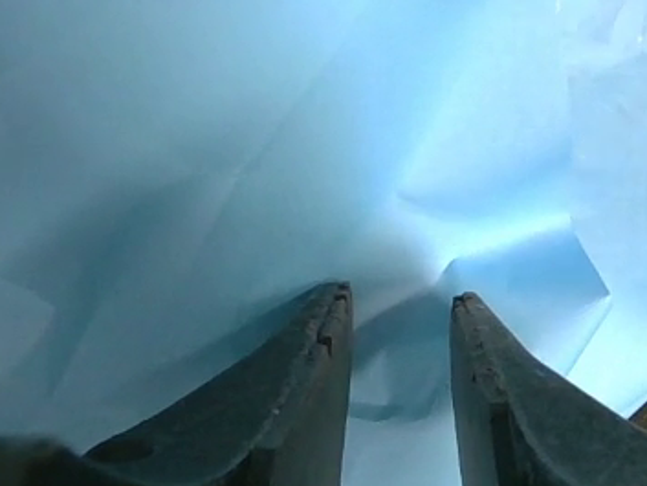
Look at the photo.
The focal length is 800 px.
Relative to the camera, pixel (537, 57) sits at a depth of 13.8 centimeters.
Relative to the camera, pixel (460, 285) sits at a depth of 15.8 centimeters.
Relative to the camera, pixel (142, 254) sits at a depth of 12.7 centimeters.
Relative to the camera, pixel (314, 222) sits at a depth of 13.9 centimeters.
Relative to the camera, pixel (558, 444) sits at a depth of 7.5 centimeters.
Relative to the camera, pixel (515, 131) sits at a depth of 14.3 centimeters.
